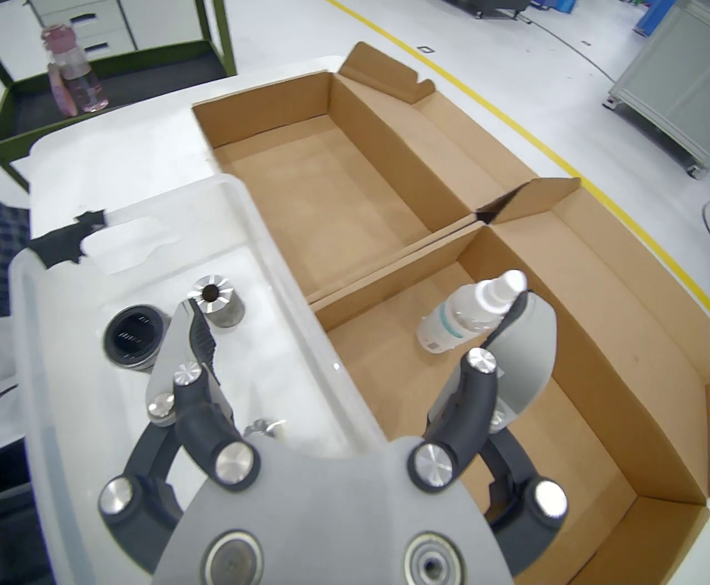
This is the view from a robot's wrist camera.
### Need depth of the slotted metal collet at pixel (218,298) from the camera. Round it. Reply in plain English.
Maybe 10 inches.

### What is the direct line distance between the small white spray bottle at pixel (459,322) and the slotted metal collet at pixel (218,298)? Round it. Reply in plain English.
Around 8 inches, point to point.

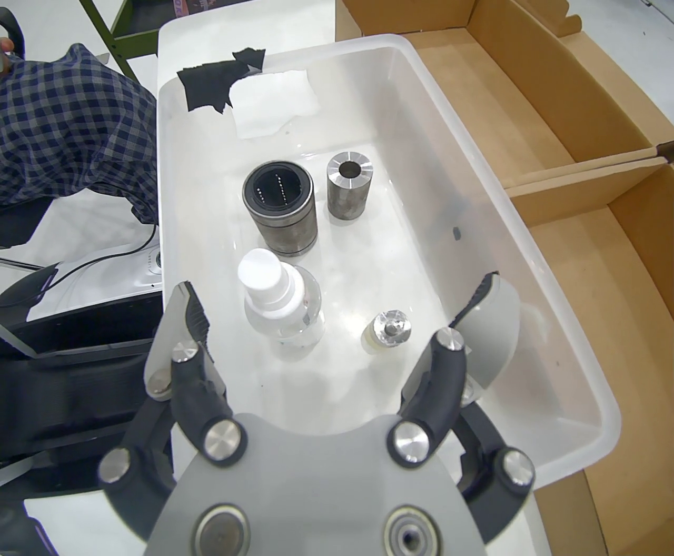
### Need depth of point (182,373) from the camera. Round it. Reply in plain English.
Maybe 3 inches.

### What is the direct line distance between point (182,373) and point (510,51)? Round it. Reply in plain English.
Around 19 inches, point to point.

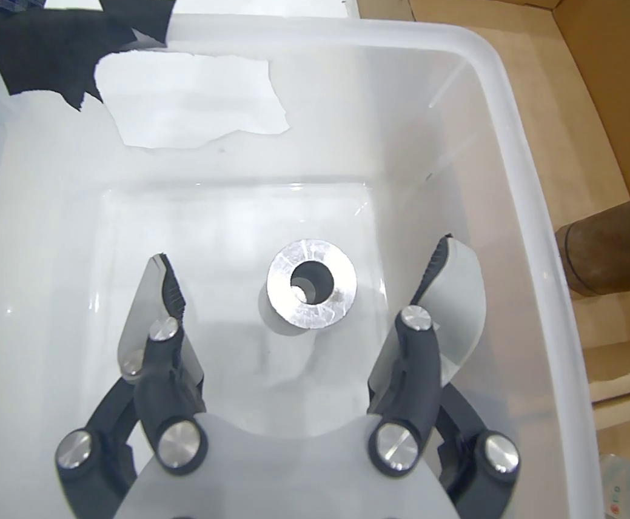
### Need depth of point (233,328) from the camera. Round it. Reply in plain English.
Maybe 6 inches.

### What is the direct line distance between point (383,197) and point (82,28)? Round it. Reply in plain English.
Around 6 inches, point to point.

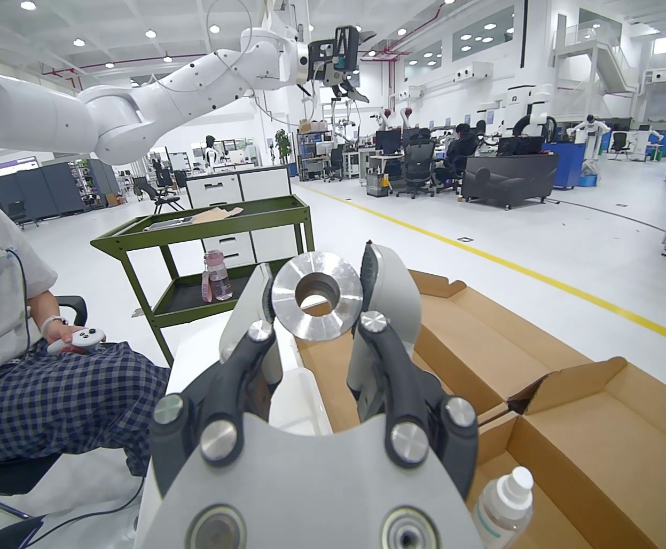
### Need depth of point (337,166) from the camera. Round it. Reply in plain English.
Maybe 243 inches.

### What is the direct line distance between point (380,195) and point (337,166)? Round it. Reply in plain English.
Around 83 inches, point to point.

